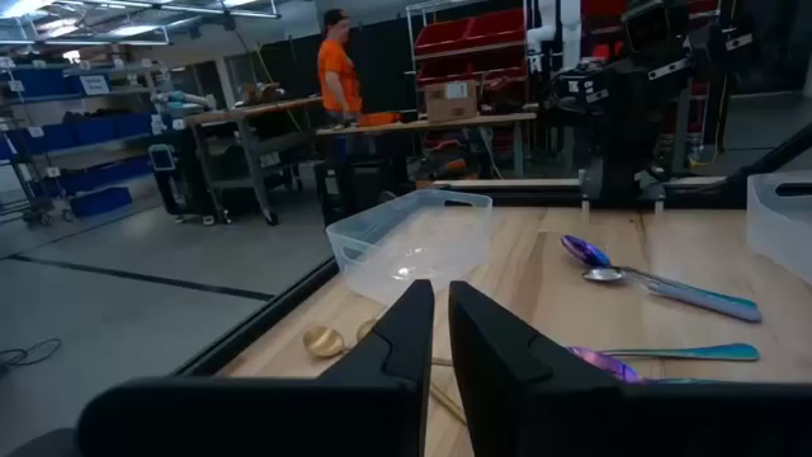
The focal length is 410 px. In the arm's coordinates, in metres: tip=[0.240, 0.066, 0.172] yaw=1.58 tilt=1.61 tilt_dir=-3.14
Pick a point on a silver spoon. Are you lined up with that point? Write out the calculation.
Silver spoon: pixel (728, 305)
Going straight down, the gripper lands: below the picture
Gap right in the picture: about 0.277 m
Gap up in the picture: about 0.247 m
Picture right, in the arm's axes = (cos(yaw), sin(yaw)) = (cos(1.58), sin(1.58)) = (-0.009, 1.000)
Picture up, in the arm's axes = (-sin(yaw), cos(yaw)) = (-1.000, -0.009)
Move = gap right * picture right + gap up * picture up = 0.277 * (-0.009, 1.000) + 0.247 * (-1.000, -0.009) = (-0.249, 0.275) m
New position = tip + move = (0.240, 0.066) + (-0.249, 0.275) = (-0.009, 0.341) m
Length of the move = sqrt((-0.249)^2 + 0.275^2) = 0.371 m
Lined up (within 0.02 m)? 0.371 >= 0.02, so no
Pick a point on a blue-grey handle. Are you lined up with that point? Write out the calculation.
Blue-grey handle: pixel (692, 296)
Going straight down, the gripper lands: below the picture
Gap right in the picture: about 0.255 m
Gap up in the picture: about 0.266 m
Picture right, in the arm's axes = (cos(yaw), sin(yaw)) = (cos(1.58), sin(1.58)) = (-0.009, 1.000)
Picture up, in the arm's axes = (-sin(yaw), cos(yaw)) = (-1.000, -0.009)
Move = gap right * picture right + gap up * picture up = 0.255 * (-0.009, 1.000) + 0.266 * (-1.000, -0.009) = (-0.268, 0.253) m
New position = tip + move = (0.240, 0.066) + (-0.268, 0.253) = (-0.028, 0.319) m
Length of the move = sqrt((-0.268)^2 + 0.253^2) = 0.369 m
Lined up (within 0.02 m)? 0.369 >= 0.02, so no
